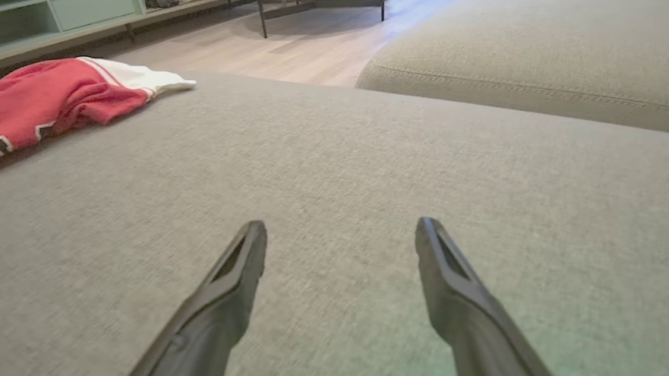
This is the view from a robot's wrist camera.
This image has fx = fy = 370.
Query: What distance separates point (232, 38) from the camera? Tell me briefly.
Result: Looks like 217 cm.
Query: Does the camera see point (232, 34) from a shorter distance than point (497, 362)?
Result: nope
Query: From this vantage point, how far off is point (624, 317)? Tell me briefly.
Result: Maybe 12 cm.
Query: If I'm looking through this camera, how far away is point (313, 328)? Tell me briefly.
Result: 13 cm.
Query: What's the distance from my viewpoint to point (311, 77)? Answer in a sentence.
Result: I'd say 153 cm.
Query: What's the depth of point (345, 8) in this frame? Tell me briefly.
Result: Looks like 267 cm.
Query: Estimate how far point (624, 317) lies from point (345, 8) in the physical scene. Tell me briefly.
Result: ~286 cm
